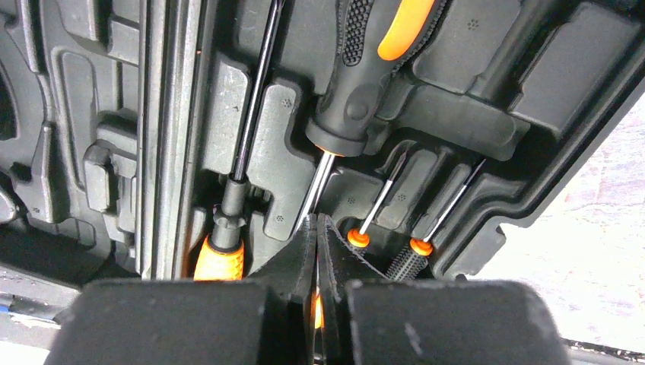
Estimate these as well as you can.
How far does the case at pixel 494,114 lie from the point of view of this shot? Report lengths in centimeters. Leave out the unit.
13.3
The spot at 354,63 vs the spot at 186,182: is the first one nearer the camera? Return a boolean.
True
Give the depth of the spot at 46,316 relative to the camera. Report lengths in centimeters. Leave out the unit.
27.2
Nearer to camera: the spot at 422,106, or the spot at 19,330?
spot at 422,106
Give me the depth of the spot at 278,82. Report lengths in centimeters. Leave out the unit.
12.3
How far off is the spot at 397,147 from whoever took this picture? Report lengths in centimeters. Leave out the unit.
14.0
